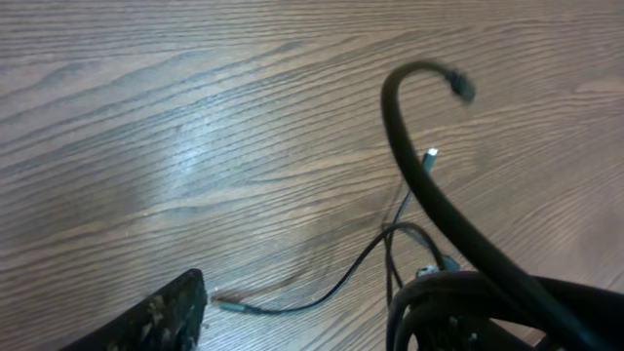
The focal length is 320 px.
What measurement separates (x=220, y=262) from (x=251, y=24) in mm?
220

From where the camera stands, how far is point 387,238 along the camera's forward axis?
36.2 centimetres

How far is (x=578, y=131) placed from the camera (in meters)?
0.549

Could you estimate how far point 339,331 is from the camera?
1.095ft

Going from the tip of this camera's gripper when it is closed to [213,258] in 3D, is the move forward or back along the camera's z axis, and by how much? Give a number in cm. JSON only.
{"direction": "forward", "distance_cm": 18.2}

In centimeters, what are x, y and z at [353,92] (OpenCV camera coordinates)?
(4.4, -9.1, 34.3)

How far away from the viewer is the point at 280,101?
1.005ft

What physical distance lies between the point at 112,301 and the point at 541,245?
0.578m

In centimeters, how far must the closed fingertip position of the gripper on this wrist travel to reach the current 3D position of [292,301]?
23.4

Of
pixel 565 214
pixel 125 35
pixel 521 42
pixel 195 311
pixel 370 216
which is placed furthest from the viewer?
pixel 565 214

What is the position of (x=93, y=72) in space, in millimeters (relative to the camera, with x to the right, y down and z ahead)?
(-168, -79, 239)

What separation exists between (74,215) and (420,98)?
14.42 inches

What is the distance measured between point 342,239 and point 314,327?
9.3 centimetres

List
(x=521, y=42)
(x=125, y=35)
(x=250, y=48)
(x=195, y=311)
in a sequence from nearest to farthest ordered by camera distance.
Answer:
(x=195, y=311) → (x=125, y=35) → (x=250, y=48) → (x=521, y=42)

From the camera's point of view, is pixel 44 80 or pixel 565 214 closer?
pixel 44 80

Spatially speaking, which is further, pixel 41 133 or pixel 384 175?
pixel 384 175

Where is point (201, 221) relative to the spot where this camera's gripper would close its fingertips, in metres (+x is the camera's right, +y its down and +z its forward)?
(-0.095, 0.006, 0.178)

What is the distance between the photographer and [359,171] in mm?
346

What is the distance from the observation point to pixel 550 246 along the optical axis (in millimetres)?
510

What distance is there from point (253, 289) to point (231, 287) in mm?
21

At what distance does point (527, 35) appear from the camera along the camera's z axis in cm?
48.7

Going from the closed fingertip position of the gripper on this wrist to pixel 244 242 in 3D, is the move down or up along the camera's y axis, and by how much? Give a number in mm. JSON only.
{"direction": "down", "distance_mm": 27}

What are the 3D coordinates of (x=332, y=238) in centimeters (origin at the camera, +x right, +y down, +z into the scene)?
(2.1, 6.5, 33.1)

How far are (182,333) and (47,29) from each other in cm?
26.1

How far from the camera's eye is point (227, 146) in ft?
0.930

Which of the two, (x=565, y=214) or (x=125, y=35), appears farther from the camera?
(x=565, y=214)

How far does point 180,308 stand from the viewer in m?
0.078
